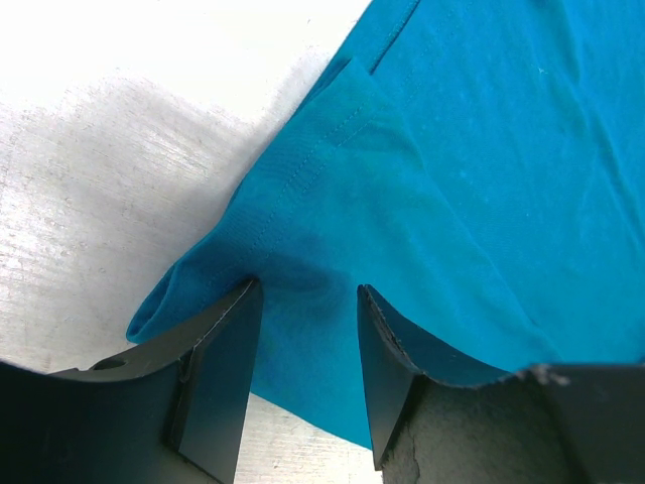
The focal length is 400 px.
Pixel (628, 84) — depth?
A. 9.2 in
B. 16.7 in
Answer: A
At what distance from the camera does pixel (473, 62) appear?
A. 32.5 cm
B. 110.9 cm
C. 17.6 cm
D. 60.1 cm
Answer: C
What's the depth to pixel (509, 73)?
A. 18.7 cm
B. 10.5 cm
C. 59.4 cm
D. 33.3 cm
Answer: A
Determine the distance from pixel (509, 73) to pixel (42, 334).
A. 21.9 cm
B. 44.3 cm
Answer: A
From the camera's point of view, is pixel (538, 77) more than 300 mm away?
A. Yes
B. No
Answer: B
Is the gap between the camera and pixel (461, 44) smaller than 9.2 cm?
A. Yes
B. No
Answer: B
